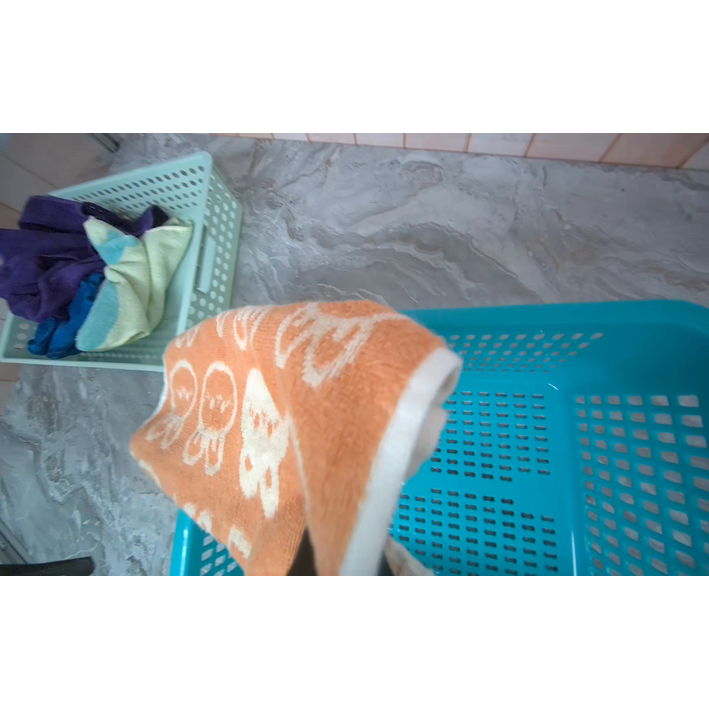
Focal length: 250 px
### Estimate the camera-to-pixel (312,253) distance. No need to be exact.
0.33 metres

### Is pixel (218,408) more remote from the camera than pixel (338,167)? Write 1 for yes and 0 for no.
0

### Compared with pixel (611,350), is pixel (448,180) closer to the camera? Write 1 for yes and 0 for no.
0

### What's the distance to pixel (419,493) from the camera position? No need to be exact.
0.25 metres

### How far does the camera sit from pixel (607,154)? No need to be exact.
0.25 metres

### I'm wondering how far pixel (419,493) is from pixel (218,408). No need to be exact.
0.20 metres

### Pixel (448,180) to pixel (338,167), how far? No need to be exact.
0.15 metres

